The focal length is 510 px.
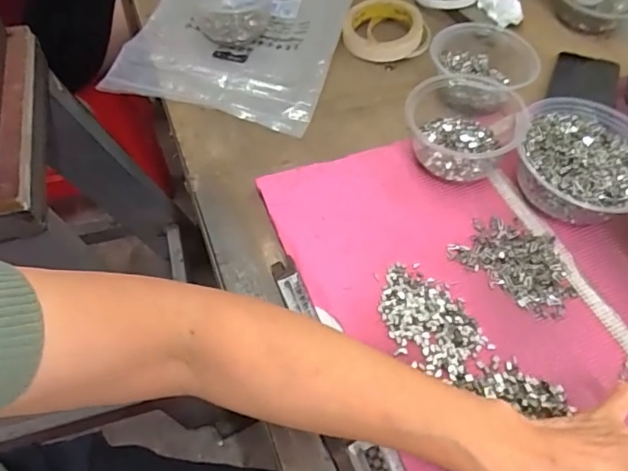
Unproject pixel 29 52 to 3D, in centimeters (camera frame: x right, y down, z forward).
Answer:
(-35.9, -23.4, 66.4)

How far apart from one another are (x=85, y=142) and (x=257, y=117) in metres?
0.409

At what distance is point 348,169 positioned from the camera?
512mm

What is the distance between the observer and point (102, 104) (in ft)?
3.534

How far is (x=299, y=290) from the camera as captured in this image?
1.428 ft

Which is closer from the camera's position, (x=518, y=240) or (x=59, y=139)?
(x=518, y=240)

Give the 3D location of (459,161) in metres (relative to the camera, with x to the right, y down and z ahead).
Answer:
(0.140, -0.072, 0.485)

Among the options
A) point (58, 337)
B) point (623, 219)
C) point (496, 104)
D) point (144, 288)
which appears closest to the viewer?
point (58, 337)

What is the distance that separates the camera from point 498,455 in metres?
0.292

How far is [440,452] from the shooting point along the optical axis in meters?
0.298

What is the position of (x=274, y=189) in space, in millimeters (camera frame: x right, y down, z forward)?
(-37, -44, 487)

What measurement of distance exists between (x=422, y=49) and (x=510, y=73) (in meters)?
0.112

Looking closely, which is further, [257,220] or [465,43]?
[465,43]

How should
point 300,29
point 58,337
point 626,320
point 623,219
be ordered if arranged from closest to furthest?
point 58,337
point 626,320
point 623,219
point 300,29

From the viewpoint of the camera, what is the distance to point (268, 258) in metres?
0.465

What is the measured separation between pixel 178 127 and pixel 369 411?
376mm

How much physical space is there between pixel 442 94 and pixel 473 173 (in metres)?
0.102

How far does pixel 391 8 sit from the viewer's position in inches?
25.29

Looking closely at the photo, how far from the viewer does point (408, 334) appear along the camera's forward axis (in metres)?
0.415

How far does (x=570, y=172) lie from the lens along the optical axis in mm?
446

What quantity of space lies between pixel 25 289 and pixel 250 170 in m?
0.292

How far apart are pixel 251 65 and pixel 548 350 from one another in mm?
435

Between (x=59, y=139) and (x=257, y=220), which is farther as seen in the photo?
(x=59, y=139)
